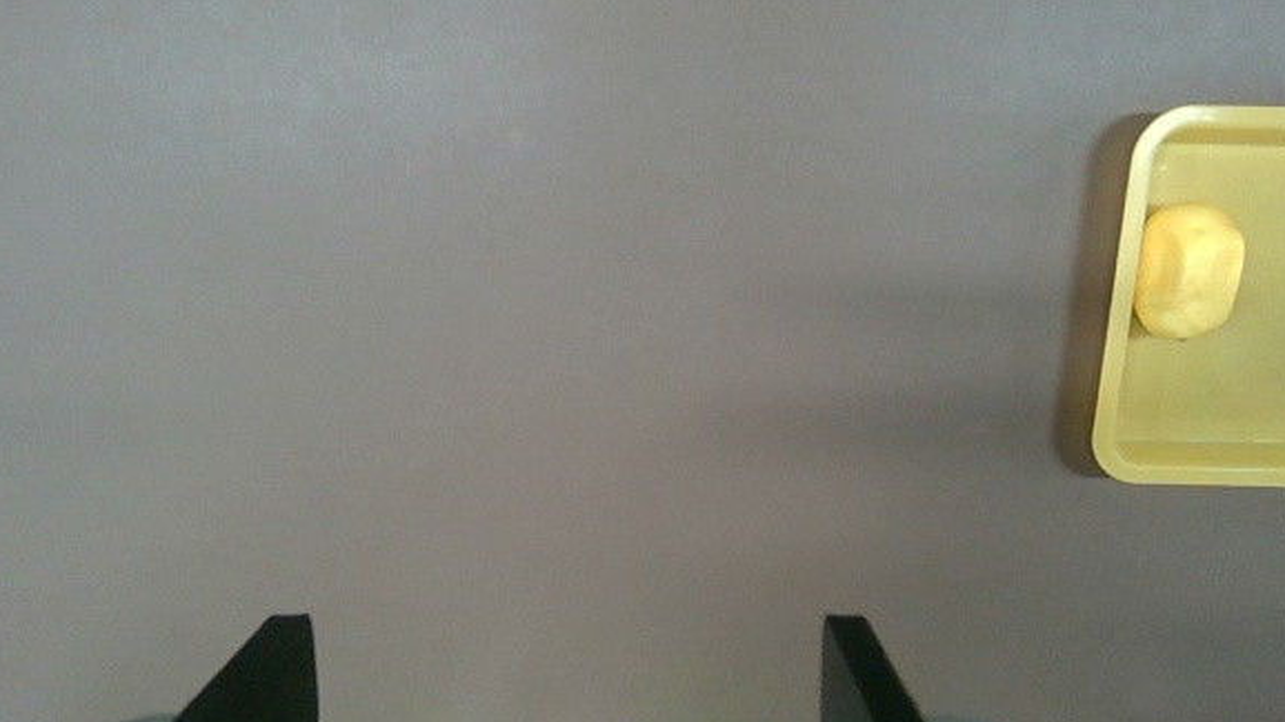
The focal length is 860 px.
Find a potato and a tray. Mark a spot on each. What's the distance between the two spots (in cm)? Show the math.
Potato: at (1190, 274), depth ≈ 54.5 cm
Tray: at (1217, 460), depth ≈ 59.7 cm
Offset across the image ≈ 13.7 cm
Depth offset = 59.7 - 54.5 = 5.2 cm
Total distance = sqrt(offset across the image^2 + depth offset^2) = sqrt(13.7^2 + 5.2^2) = 14.7 cm
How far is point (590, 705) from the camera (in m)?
0.66
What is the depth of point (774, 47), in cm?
55.7
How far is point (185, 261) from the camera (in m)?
0.59
